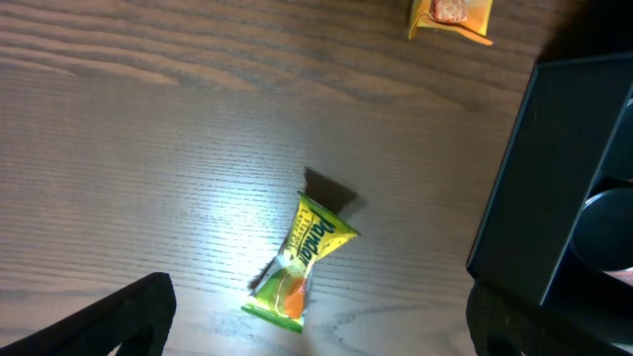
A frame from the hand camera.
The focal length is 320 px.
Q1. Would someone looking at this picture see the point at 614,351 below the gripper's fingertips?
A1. yes

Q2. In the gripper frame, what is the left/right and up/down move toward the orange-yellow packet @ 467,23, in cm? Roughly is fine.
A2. right 10 cm, up 7 cm

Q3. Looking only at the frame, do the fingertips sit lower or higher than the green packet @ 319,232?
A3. lower

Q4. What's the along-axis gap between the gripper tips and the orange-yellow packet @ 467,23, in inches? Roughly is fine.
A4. 6 in

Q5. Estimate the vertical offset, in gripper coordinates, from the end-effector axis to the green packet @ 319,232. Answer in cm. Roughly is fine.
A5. down 7 cm

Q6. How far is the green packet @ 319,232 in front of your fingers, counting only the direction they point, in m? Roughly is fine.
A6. 0.13 m

